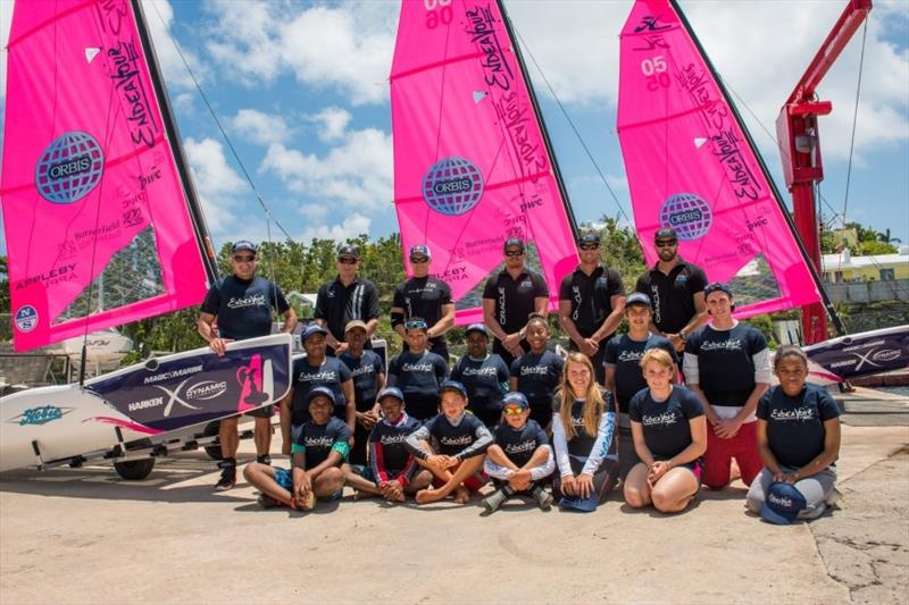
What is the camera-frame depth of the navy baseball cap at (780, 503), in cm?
464.1
